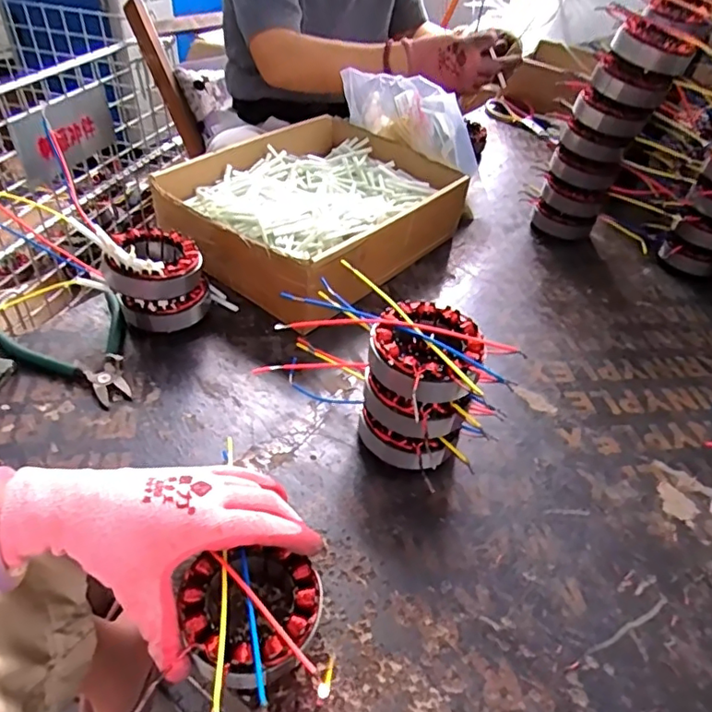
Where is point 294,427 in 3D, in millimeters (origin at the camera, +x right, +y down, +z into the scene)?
(-54, 63, 485)

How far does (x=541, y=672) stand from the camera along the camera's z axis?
35.6 cm

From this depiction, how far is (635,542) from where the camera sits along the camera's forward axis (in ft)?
1.424

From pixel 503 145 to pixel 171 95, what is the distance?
0.715m

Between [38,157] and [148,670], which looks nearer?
[148,670]

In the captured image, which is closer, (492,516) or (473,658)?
(473,658)

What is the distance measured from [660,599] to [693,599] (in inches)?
0.98

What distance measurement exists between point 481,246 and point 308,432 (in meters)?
0.402

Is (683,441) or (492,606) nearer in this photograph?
(492,606)

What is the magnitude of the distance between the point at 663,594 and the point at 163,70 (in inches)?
48.18

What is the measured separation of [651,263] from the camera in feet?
2.506

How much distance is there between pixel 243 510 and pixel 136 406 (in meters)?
0.195

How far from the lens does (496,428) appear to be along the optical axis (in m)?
0.502

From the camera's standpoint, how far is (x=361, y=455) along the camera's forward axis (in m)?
0.473

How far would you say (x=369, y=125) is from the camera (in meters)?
0.791

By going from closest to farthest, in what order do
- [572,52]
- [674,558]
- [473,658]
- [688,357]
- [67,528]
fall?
[67,528] < [473,658] < [674,558] < [688,357] < [572,52]

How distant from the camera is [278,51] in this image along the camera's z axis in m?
0.847

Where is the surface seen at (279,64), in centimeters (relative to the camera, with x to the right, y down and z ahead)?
(-12.0, -45.9, 86.6)

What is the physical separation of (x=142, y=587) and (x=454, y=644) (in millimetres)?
203

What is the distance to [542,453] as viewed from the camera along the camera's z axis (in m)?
0.494

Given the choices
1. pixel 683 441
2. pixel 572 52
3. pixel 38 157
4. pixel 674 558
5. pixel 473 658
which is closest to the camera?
pixel 473 658

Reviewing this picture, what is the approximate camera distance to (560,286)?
69.5 centimetres

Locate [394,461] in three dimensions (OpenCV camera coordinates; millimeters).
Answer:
(32, 87, 453)
